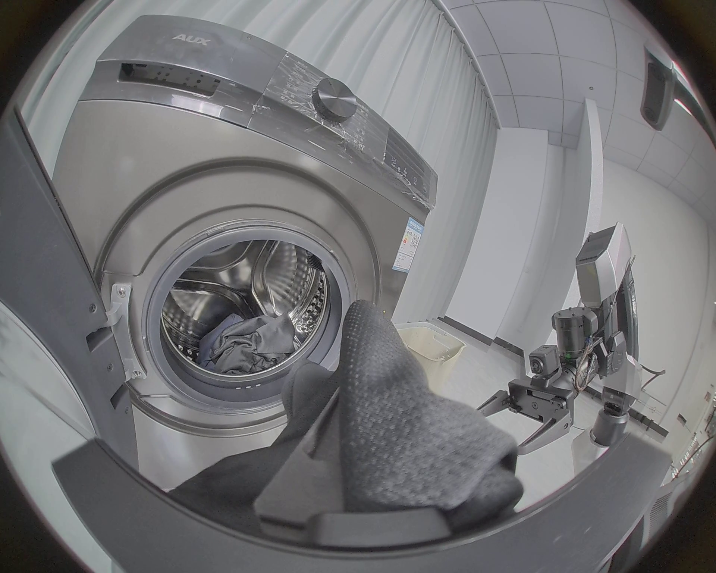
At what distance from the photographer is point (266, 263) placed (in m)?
0.491

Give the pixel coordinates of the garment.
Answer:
(418, 426)

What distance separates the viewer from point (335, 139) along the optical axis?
0.207 metres

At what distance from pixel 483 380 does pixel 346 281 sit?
1458mm

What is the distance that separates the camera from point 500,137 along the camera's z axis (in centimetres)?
177.2

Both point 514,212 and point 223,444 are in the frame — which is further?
point 514,212

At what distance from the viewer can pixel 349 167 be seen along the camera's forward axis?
9.38 inches

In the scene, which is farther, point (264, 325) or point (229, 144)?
point (264, 325)

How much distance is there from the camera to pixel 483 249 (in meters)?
2.059

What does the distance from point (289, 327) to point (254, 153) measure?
1.193ft

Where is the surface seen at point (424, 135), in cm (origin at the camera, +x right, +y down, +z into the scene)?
(43.2, -97.0, 101.3)

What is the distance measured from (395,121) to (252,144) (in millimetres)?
1065

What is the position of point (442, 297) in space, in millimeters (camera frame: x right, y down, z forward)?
(985, 132, 2135)

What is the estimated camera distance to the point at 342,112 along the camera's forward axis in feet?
0.605

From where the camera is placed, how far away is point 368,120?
228mm

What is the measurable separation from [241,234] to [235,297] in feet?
1.139

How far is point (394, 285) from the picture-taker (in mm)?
413

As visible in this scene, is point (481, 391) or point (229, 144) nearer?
point (229, 144)
